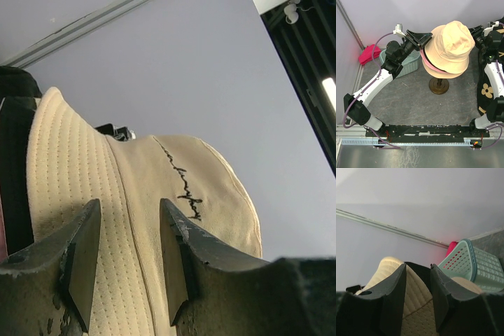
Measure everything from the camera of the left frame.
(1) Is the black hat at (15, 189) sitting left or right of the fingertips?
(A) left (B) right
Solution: (A)
